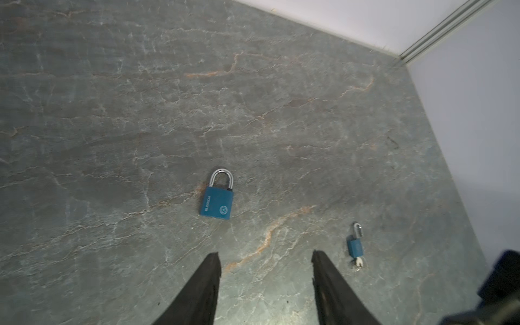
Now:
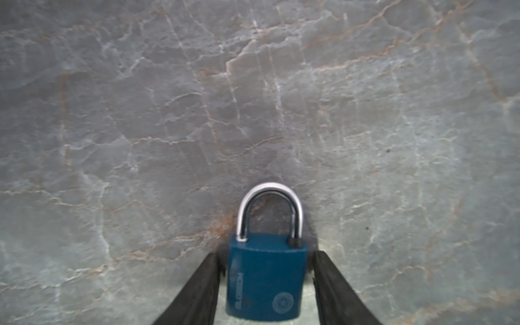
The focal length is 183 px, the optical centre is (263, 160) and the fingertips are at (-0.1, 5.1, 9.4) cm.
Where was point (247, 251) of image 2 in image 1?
[214, 189]
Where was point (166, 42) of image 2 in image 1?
[182, 125]
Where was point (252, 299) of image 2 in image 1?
[212, 207]
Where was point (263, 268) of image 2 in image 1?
[217, 195]
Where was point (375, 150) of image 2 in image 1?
[253, 160]
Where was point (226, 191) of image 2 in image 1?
[203, 174]
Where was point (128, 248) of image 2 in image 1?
[158, 200]
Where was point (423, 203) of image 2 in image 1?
[272, 177]
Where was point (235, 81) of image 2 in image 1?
[206, 138]
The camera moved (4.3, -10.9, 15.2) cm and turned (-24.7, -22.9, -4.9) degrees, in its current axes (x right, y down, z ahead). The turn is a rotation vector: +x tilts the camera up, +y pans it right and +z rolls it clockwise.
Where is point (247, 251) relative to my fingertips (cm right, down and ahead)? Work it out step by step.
Match in image 1: (214, 189)
Lens distortion: small
Without the rotation = (214, 189) rotated by (24.7, 22.9, 4.9) degrees = (290, 107)
Disparity in y = 107 - 251 = -144 px
Pixels from centre = 107 - 160 = -53 px
Depth = (focal length · move down - pixels from centre · move ahead) / disparity = (183 · (-10.9) - (-53) · 15.2) / (-144) = (-1994.7 - (-805.6)) / (-144) = -1189.1 / (-144) = 8.3 cm
Right of the camera ≈ -0.7 cm
Down from the camera ≈ 3.9 cm
From the fingertips = (right, down, depth) - fingertips = (-0.7, 3.9, 8.3) - (-0.1, 5.1, 9.4) = (-0.6, -1.2, -1.1) cm
Would closing now pinch that exact spot? maybe
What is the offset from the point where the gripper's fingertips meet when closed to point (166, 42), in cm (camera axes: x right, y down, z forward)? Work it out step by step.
Match in image 1: (182, 125)
Lens distortion: small
Without the rotation = (182, 125) rotated by (24.7, 22.9, 4.9) degrees = (260, 32)
Disparity in x = 260 - 166 = 94 px
Pixels from centre = 260 - 263 = -3 px
Depth = (focal length · move right - pixels from centre · move ahead) / disparity = (183 · 4.3 - (-3) · 15.2) / 94 = (786.9 - (-45.6)) / 94 = 832.5 / 94 = 8.9 cm
Right of the camera ≈ -4.7 cm
Down from the camera ≈ -5.3 cm
From the fingertips = (right, down, depth) - fingertips = (-4.7, -5.3, 8.9) - (-0.1, 5.1, 9.4) = (-4.6, -10.4, -0.5) cm
Would closing now pinch that exact spot? no
